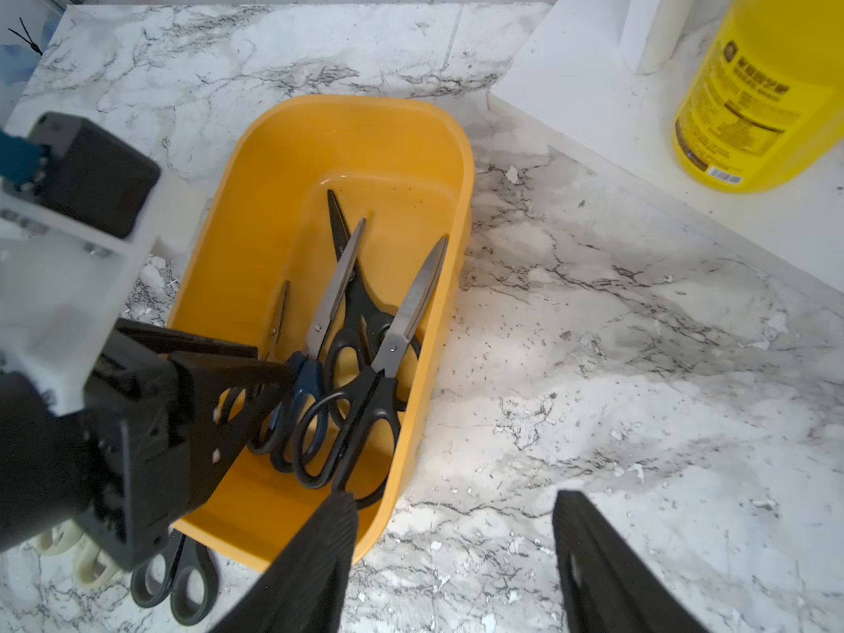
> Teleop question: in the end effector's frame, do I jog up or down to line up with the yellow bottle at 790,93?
up
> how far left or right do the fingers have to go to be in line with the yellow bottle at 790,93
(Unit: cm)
13.4 centimeters to the right
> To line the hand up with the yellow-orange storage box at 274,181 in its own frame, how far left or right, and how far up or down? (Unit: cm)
12.0 centimeters to the left, then 5.5 centimeters up
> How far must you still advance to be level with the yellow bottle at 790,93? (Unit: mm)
approximately 98 millimeters
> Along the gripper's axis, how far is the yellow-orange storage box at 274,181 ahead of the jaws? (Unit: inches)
approximately 7.7 inches
